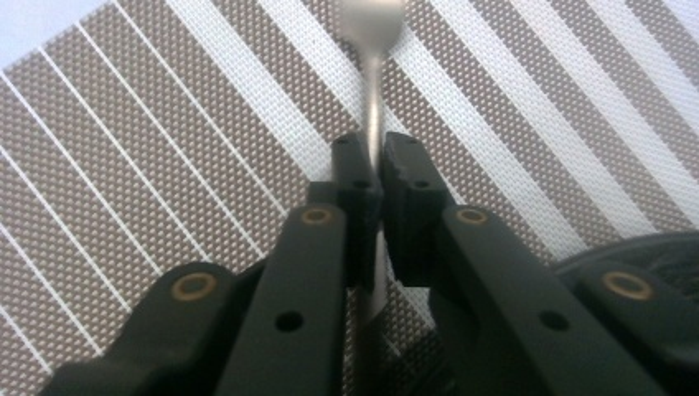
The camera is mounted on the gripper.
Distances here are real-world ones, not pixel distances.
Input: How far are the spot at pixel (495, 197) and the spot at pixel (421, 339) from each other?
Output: 4.9 centimetres
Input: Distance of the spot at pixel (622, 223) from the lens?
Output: 11.4 centimetres
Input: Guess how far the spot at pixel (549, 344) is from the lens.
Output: 4.8 centimetres
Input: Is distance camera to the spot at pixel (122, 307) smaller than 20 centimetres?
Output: yes
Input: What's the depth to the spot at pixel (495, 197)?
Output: 11.1 centimetres
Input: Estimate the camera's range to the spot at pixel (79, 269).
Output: 10.0 centimetres
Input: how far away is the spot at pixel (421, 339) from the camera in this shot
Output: 10.5 centimetres
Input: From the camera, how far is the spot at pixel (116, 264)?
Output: 10.1 centimetres
